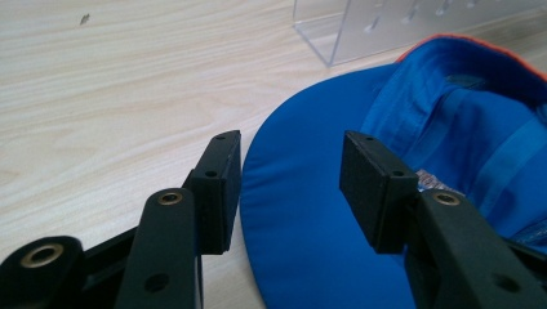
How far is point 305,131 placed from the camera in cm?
15.0

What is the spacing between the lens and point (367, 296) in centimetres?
13.8

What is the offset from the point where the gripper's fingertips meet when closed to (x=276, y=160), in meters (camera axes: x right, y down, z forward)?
(-0.003, 0.008, 0.039)

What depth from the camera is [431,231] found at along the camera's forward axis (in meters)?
0.064

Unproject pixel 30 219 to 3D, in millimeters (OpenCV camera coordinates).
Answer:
(-129, 34, 147)

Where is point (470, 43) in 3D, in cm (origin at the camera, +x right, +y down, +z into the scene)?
(12.4, -7.1, 17.5)

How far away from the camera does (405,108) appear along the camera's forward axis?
0.521 feet

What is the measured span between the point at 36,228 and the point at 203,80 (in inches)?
5.35

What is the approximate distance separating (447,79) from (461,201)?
153mm

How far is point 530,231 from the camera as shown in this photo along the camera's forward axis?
0.135m

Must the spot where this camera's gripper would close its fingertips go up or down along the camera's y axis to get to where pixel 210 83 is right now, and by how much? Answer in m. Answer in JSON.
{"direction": "up", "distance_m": 0.050}

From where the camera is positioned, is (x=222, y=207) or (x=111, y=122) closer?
(x=222, y=207)

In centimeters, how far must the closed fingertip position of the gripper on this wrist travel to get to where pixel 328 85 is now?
6.1

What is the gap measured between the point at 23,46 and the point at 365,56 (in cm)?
27.5

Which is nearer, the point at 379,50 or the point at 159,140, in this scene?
the point at 159,140

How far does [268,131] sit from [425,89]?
9.6 cm

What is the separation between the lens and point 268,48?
0.239 meters

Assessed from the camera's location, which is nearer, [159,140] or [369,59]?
[159,140]

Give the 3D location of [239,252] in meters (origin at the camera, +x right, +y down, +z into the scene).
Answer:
(-0.018, 0.051, 0.146)

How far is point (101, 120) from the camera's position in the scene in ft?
0.608

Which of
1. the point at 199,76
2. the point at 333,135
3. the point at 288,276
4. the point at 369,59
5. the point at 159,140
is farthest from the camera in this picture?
the point at 369,59

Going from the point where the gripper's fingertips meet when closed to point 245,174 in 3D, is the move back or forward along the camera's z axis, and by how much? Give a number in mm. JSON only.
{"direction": "forward", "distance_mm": 34}

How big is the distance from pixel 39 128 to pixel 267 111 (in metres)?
0.148

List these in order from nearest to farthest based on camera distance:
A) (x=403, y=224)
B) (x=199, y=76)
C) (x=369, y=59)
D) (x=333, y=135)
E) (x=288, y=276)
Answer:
(x=403, y=224) < (x=288, y=276) < (x=333, y=135) < (x=199, y=76) < (x=369, y=59)

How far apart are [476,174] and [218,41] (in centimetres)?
21.0

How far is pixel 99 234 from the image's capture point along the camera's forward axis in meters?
0.145

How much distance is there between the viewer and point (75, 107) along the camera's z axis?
0.621 feet
